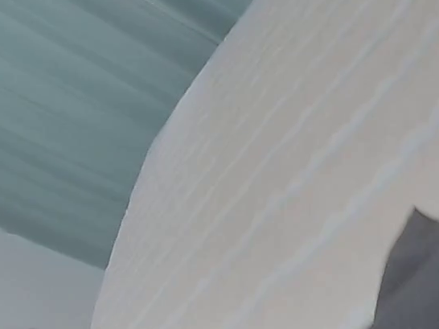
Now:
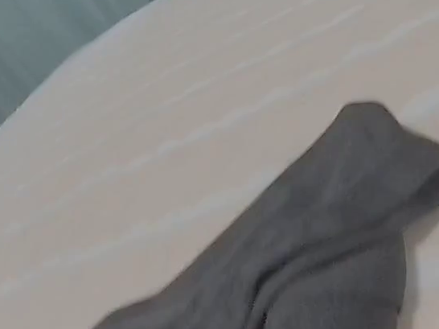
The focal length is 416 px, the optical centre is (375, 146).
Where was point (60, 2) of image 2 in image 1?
[117, 108]
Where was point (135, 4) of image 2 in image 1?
[183, 80]
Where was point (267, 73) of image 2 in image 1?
[367, 73]
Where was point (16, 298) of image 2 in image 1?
[247, 319]
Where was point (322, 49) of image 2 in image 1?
[400, 38]
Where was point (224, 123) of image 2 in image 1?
[356, 121]
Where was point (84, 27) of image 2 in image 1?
[146, 120]
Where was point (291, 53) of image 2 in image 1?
[376, 51]
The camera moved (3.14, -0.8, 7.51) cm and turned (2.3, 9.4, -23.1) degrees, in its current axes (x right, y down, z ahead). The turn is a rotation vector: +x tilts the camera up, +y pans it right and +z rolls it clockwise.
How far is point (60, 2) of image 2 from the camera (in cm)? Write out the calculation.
Same point in image 1: (117, 108)
Lens distortion: too large to triangulate
Depth by eye ≈ 131.2 cm
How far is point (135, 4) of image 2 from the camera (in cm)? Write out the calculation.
Same point in image 1: (183, 80)
Lens distortion: too large to triangulate
Depth by eye ≈ 135.1 cm
